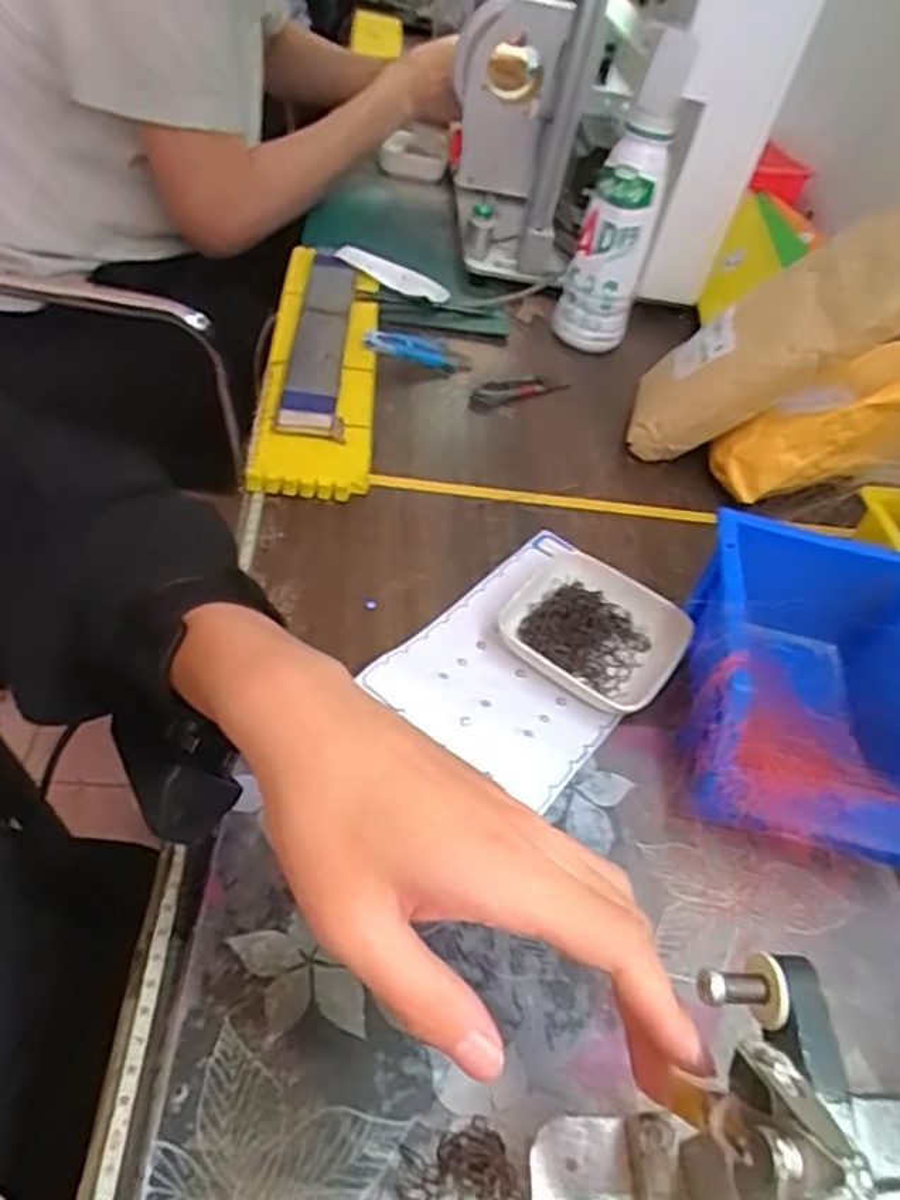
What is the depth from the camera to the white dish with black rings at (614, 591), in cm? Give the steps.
Opposite edges: (520, 585), (667, 682)
Real size across the view ≈ 10.5 cm
Size in the image = sqrt((667 - 520)^2 + (682 - 585)^2) = 176 px
Focal length ≈ 790 px
Depth = focal length * real size / size in the image = 790 * 10.5 / 176 = 47.1 cm
